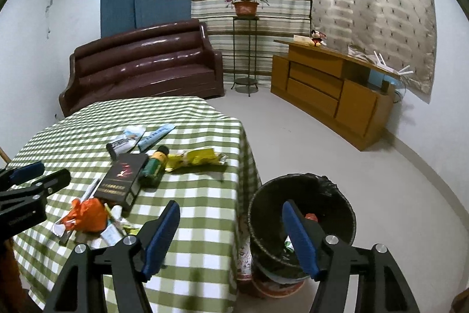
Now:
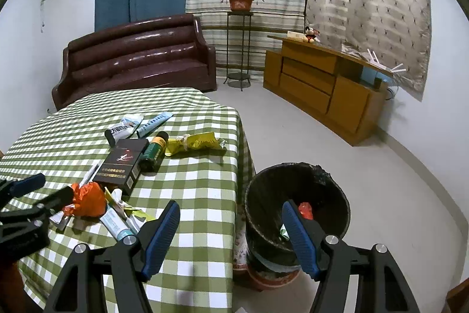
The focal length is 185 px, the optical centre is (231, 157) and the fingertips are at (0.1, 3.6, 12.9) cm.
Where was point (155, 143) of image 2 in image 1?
[155, 159]
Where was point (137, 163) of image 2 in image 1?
[137, 179]
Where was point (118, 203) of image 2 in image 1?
[117, 221]
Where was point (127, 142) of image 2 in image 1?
[128, 156]
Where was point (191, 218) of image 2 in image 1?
[189, 237]
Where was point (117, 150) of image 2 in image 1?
[117, 165]
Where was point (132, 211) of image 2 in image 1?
[130, 230]
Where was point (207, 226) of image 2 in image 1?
[204, 247]
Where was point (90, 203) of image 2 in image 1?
[90, 220]
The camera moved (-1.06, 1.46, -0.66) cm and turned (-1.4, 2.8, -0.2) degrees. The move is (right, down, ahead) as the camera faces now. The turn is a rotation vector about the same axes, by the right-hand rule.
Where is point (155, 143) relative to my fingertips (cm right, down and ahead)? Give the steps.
Same point in image 1: (155, 159)
Lens distortion: small
Corrected for the turn = (155, 159) rotated by (1.4, -2.8, 0.2) degrees = (144, 154)
Shift in x = 144 - 155 = -11 px
Pixels from centre = 144 - 231 = -87 px
Depth = (focal length × move right - pixels from centre × move ahead) / shift = (185 × (-1.06) - (-87) × (-0.66)) / (-11) = (-196.1 - 57.42) / (-11) = -253.52 / (-11) = 23.0 cm
Right of the camera ≈ -10.1 cm
Down from the camera ≈ -1.9 cm
From the fingertips = (right, down, depth) - fingertips = (-10.1, -1.9, 23.0) - (0.1, 3.6, 12.9) = (-10.2, -5.5, 10.1) cm
Between the fingers? no
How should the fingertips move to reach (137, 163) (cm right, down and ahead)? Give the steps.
Same point in image 1: (137, 179)
Lens distortion: too large to triangulate
Depth by eye ≈ 20.9 cm
Right of the camera ≈ -11.8 cm
Down from the camera ≈ 0.7 cm
From the fingertips = (right, down, depth) - fingertips = (-11.8, 0.7, 20.9) - (0.1, 3.6, 12.9) = (-11.9, -2.9, 8.0) cm
Between the fingers? no
